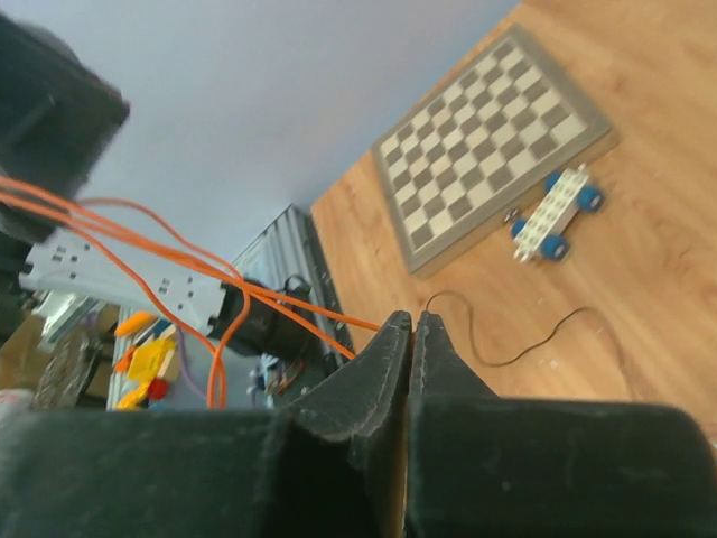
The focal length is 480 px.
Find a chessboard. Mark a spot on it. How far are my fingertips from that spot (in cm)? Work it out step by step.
Where the fingertips would meet: at (410, 324), depth ≈ 14.9 cm
Chessboard: at (509, 122), depth ≈ 61.4 cm
Forward = object depth − fingertip depth = 61.4 − 14.9 = 46.5 cm
Right of the fingertips ≈ 10.7 cm
Down from the fingertips ≈ -20.1 cm
Distance = √(forward² + right² + down²) = √(46.5² + 10.7² + (-20.1)²) = 51.8 cm
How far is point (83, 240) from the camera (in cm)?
50.3
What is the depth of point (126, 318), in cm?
115.4
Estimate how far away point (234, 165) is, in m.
0.811
